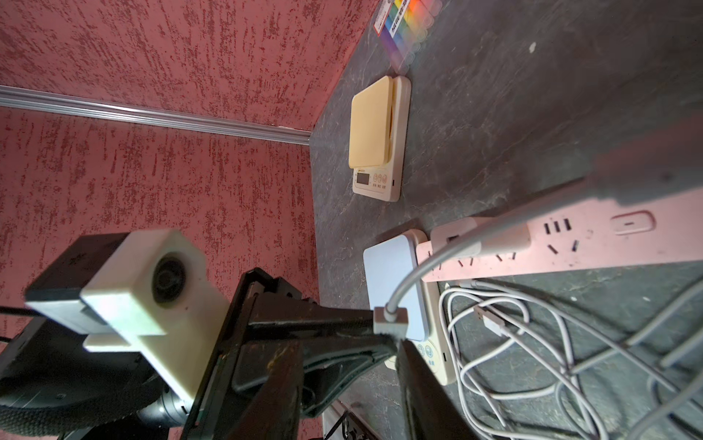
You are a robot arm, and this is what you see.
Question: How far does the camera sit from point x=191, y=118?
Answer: approximately 72.5 centimetres

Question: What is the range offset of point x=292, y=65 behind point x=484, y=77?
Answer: approximately 34.0 centimetres

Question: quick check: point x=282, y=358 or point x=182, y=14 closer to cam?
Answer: point x=282, y=358

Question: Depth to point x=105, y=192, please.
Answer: approximately 62.2 centimetres

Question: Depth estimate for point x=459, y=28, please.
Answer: approximately 28.9 centimetres

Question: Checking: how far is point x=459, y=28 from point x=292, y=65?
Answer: approximately 43.2 centimetres

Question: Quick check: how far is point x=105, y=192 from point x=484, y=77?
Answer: approximately 84.2 centimetres

